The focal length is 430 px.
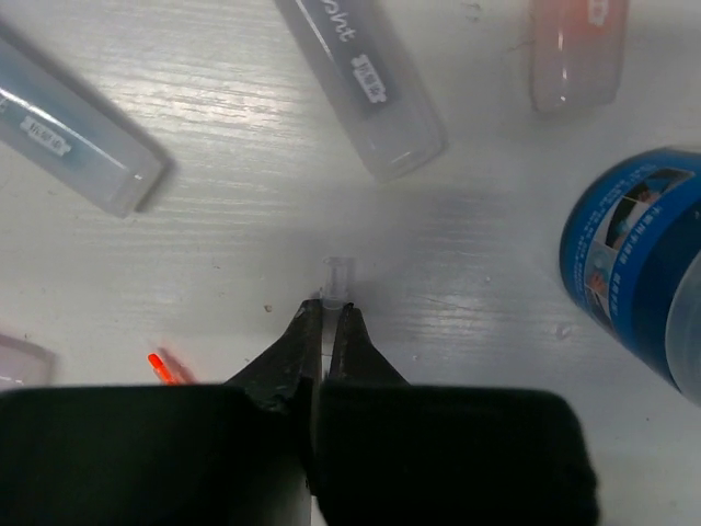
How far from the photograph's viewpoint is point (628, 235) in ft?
0.37

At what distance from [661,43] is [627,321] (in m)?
0.08

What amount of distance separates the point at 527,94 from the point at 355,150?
5.4cm

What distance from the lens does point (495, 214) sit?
141 millimetres

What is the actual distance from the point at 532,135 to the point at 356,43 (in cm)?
6.0

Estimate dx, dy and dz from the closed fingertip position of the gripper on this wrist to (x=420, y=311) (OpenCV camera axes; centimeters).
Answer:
(3.1, -0.1, 0.3)

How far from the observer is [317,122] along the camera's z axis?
0.13m

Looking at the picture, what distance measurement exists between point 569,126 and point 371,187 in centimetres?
6.3

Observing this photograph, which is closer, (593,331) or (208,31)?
(208,31)

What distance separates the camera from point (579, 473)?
0.099 ft

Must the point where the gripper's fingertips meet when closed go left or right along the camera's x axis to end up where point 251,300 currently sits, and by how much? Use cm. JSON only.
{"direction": "left", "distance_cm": 2.8}

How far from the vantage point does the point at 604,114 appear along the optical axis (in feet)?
0.43

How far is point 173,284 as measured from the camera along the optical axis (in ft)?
0.48

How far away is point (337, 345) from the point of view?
0.10 meters

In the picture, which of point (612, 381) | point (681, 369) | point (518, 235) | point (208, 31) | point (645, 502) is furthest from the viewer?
point (645, 502)

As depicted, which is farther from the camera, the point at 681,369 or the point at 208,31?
the point at 208,31

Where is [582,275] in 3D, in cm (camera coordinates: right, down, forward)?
(7.1, 0.3, 13.2)

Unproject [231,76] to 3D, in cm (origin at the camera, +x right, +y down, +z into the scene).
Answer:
(-3.5, -5.5, 12.4)

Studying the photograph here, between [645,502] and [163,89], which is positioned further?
[645,502]

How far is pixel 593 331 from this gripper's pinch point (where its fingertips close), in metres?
0.10

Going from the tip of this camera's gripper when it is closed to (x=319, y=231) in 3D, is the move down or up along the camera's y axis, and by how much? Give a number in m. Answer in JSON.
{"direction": "up", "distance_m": 0.028}

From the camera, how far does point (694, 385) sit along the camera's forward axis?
9.5 cm

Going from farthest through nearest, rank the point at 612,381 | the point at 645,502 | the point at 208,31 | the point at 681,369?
the point at 645,502, the point at 612,381, the point at 208,31, the point at 681,369

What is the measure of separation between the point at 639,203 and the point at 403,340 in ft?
0.28

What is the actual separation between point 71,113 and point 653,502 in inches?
10.41

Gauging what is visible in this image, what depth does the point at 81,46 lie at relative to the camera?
0.12 meters

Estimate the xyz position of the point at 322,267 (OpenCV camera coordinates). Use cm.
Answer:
(-0.9, 0.0, 14.5)
